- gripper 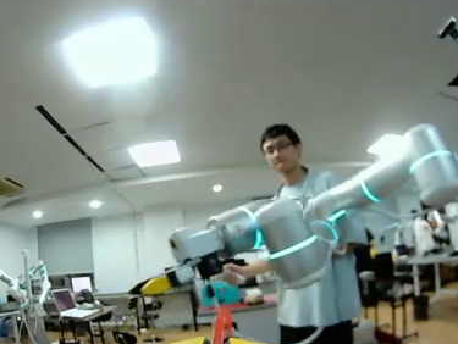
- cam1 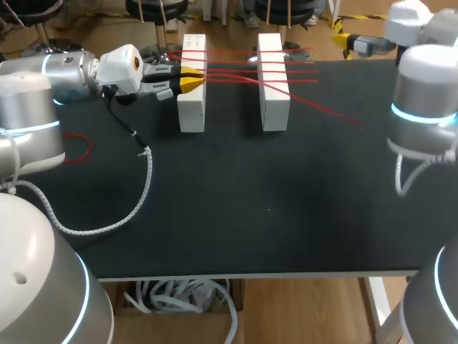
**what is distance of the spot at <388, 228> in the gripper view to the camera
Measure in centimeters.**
About 424 cm.

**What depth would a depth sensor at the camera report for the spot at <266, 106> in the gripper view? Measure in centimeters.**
The depth is 271 cm.

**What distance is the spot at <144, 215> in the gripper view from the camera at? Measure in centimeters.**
Roughly 461 cm.

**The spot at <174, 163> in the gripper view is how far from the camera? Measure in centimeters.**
Depth: 369 cm.

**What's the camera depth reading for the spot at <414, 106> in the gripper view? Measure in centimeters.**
The camera is 270 cm from the spot at <414, 106> in the gripper view.

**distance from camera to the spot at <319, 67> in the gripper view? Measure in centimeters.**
I'd say 215 cm.

